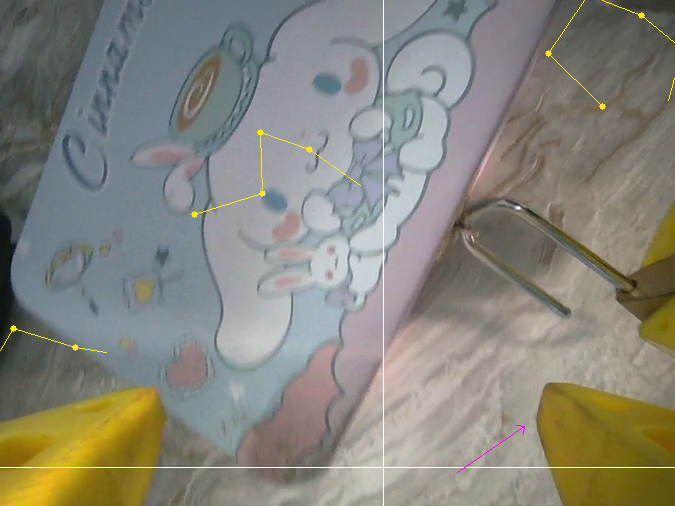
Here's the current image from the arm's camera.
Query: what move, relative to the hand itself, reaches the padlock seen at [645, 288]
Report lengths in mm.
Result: 88 right, 10 up and 37 forward
